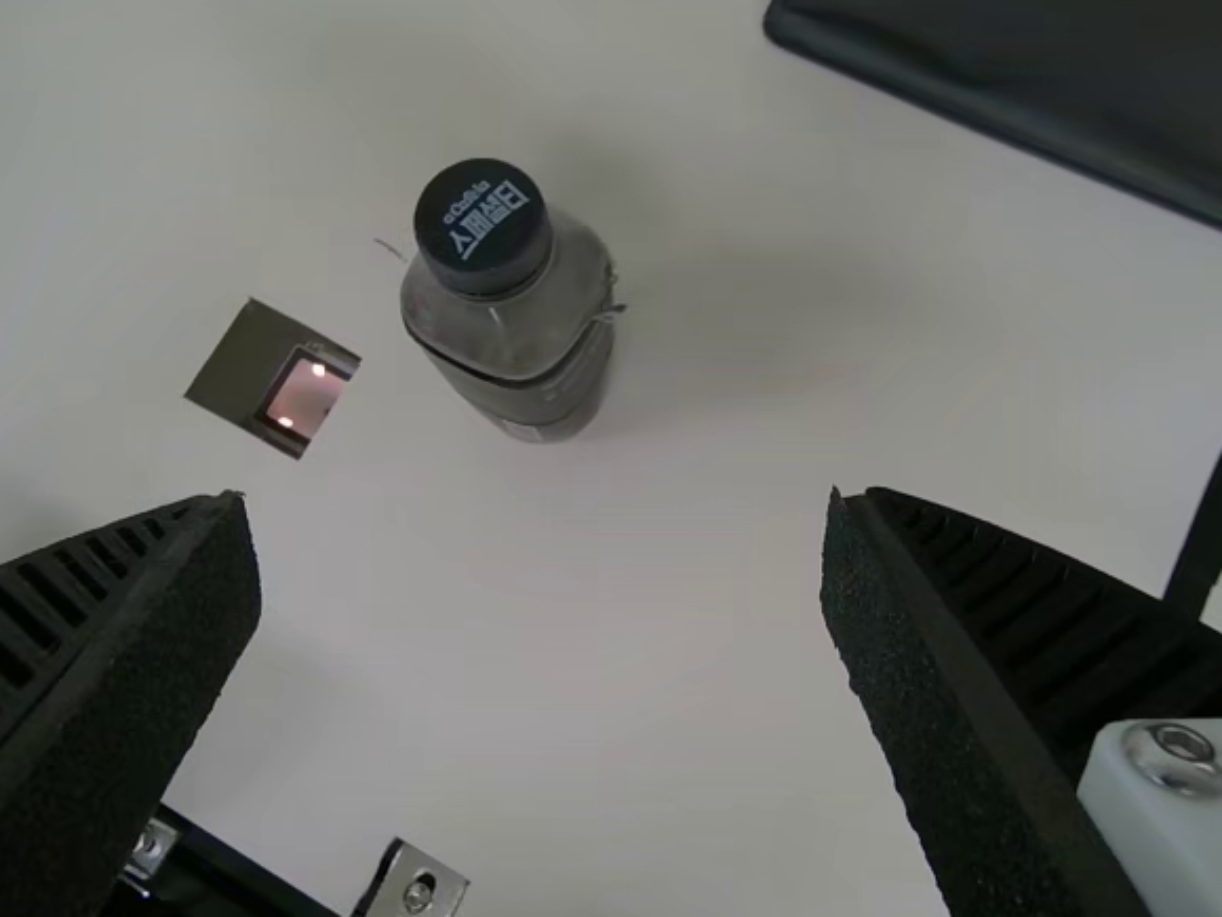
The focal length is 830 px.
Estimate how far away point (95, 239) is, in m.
0.432
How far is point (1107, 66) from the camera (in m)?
0.366
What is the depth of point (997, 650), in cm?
8.0
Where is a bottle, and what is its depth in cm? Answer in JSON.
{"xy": [506, 287], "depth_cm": 25.0}
